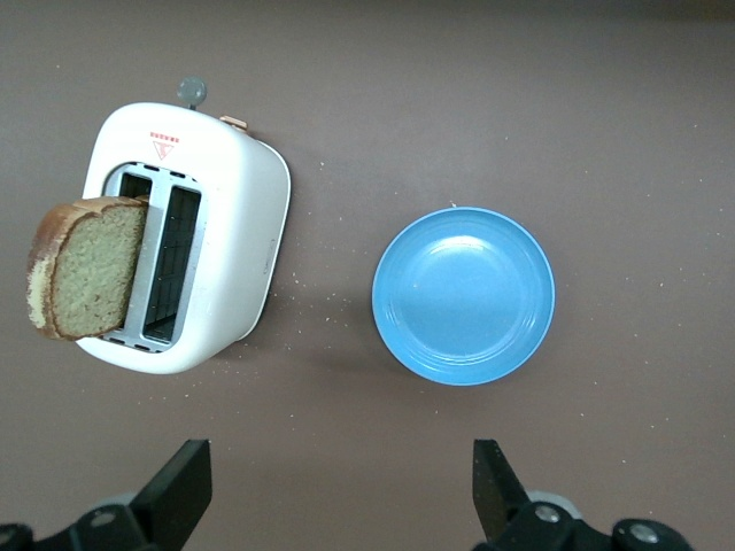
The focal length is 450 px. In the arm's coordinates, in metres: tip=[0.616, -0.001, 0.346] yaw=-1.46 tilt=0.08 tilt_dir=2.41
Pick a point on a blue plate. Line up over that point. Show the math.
Blue plate: at (465, 294)
Where the gripper would land: (380, 294)
Gap right in the picture ≈ 0.095 m
Gap up in the picture ≈ -0.004 m
Picture right, in the arm's axes = (cos(yaw), sin(yaw)) = (cos(-1.46), sin(-1.46)) = (0.111, -0.994)
Picture up, in the arm's axes = (-sin(yaw), cos(yaw)) = (0.994, 0.111)
Move = gap right × picture right + gap up × picture up = 0.095 × (0.111, -0.994) + (-0.004) × (0.994, 0.111) = (0.007, -0.095) m
Target = tip + move = (0.616, -0.001) + (0.007, -0.095) = (0.623, -0.096) m
Length of the move = √(0.007² + (-0.095)²) = 0.095 m
Lined up to begin with (within 0.02 m)? 0.095 ≥ 0.02, so no
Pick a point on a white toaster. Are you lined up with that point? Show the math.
White toaster: at (231, 264)
Where the gripper would land: (380, 294)
Gap right in the picture ≈ -0.117 m
Gap up in the picture ≈ 0.048 m
Picture right, in the arm's axes = (cos(yaw), sin(yaw)) = (cos(-1.46), sin(-1.46)) = (0.111, -0.994)
Picture up, in the arm's axes = (-sin(yaw), cos(yaw)) = (0.994, 0.111)
Move = gap right × picture right + gap up × picture up = -0.117 × (0.111, -0.994) + 0.048 × (0.994, 0.111) = (0.035, 0.122) m
Target = tip + move = (0.616, -0.001) + (0.035, 0.122) = (0.651, 0.121) m
Length of the move = √(0.035² + 0.122²) = 0.127 m
Lined up (within 0.02 m)? 0.127 ≥ 0.02, so no
